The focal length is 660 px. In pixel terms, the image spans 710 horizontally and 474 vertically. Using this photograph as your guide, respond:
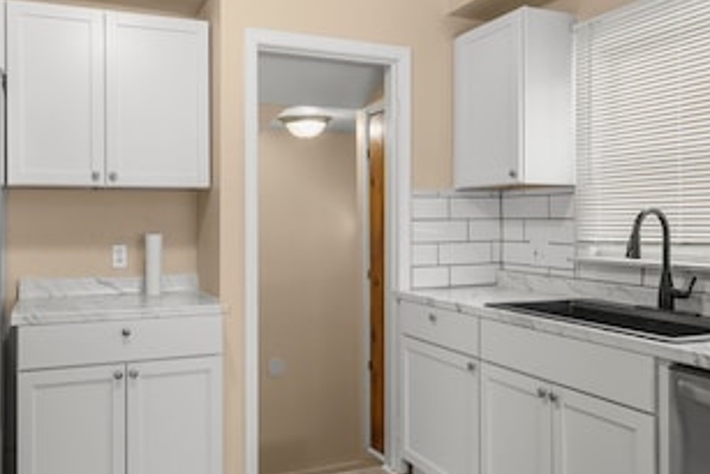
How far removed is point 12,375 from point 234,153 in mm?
1365

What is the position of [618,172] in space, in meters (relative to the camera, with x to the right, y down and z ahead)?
(1.11, -0.28, 2.91)

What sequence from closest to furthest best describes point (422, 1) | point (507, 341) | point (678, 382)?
1. point (678, 382)
2. point (507, 341)
3. point (422, 1)

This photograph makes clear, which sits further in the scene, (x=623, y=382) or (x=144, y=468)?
(x=144, y=468)

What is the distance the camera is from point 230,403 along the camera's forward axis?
2.94m

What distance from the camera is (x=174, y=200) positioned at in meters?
3.27

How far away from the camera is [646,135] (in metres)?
2.78

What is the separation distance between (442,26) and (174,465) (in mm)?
2464

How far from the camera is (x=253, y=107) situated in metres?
2.98

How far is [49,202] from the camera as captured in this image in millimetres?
2987

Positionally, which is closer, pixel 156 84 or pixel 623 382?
pixel 623 382

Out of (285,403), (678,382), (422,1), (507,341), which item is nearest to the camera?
(678,382)

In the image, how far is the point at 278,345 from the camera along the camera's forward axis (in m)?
5.03

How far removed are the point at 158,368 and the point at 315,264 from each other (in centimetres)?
262

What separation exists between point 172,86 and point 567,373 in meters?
2.00

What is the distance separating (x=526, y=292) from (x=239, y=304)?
1393mm

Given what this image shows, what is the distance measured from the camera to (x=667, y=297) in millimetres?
2491

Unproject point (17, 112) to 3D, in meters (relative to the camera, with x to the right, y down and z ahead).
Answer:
(-1.39, -0.51, 2.61)

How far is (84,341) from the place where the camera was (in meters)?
2.49

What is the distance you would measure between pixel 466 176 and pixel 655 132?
2.90 feet

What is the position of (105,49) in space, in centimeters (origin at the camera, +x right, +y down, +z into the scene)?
(-108, -81, 277)

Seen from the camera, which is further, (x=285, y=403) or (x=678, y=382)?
(x=285, y=403)

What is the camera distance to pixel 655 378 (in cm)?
194
